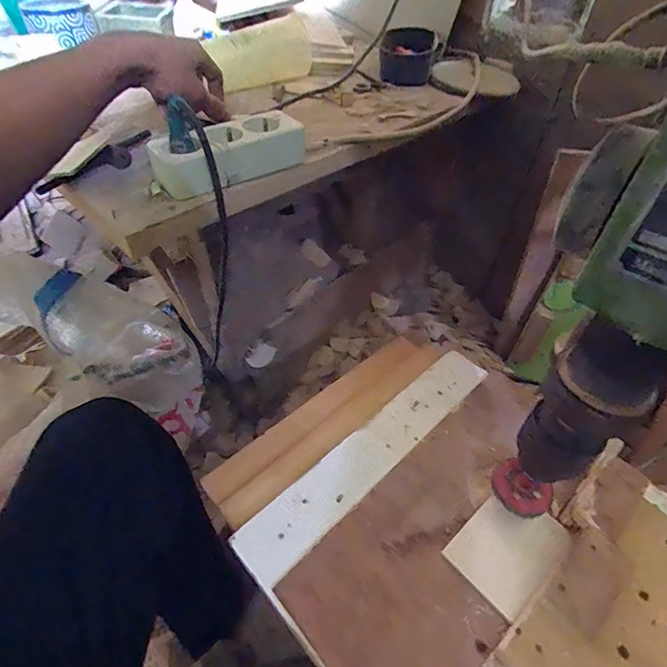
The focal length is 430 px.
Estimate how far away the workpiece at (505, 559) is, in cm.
37.3
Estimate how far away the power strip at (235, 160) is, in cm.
44.9
